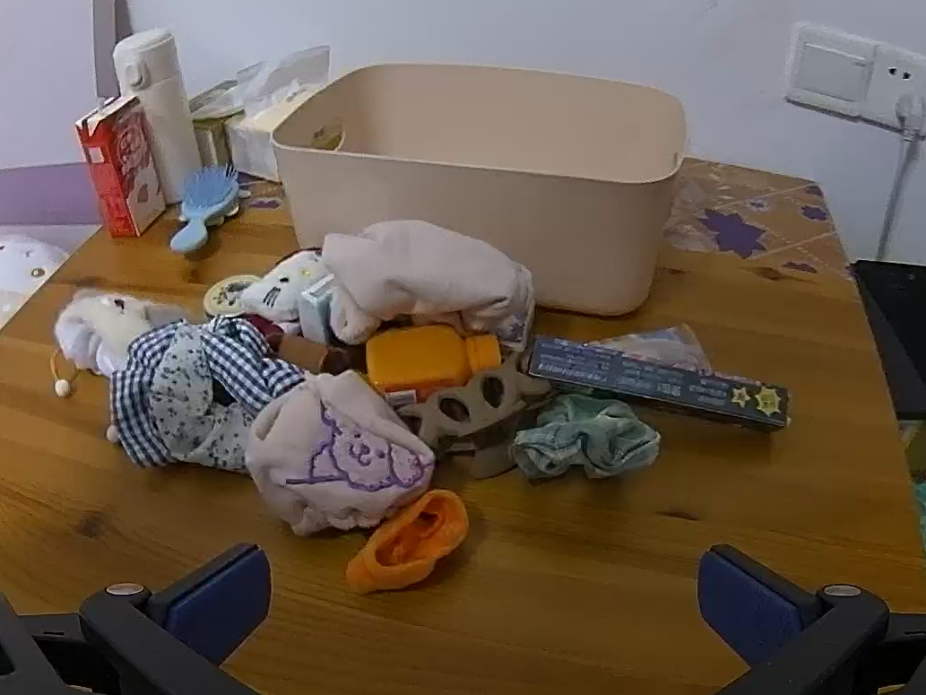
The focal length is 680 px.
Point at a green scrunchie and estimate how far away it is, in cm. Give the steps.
Position in the image: (584, 447)
Endpoints: (514, 437), (658, 433)
Size in pixels = sqrt((658 - 514)^2 + (437 - 433)^2) = 144 px
Actual size: about 7.8 cm
Distance from the camera = focal length * actual size / size in pixels = 680 * 7.8 / 144 = 36.8 cm
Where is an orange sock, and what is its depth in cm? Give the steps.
Position in the image: (413, 543)
Endpoints: (360, 593), (460, 497)
Size in pixels = sqrt((460 - 360)^2 + (593 - 497)^2) = 139 px
Actual size: about 7.5 cm
Distance from the camera = focal length * actual size / size in pixels = 680 * 7.5 / 139 = 36.7 cm
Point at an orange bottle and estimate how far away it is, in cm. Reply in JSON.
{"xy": [426, 353], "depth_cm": 42.4}
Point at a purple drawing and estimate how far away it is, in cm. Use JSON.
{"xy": [336, 456], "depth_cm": 33.5}
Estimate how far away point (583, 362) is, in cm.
40.0
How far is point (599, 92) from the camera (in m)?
0.562
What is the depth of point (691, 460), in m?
0.410
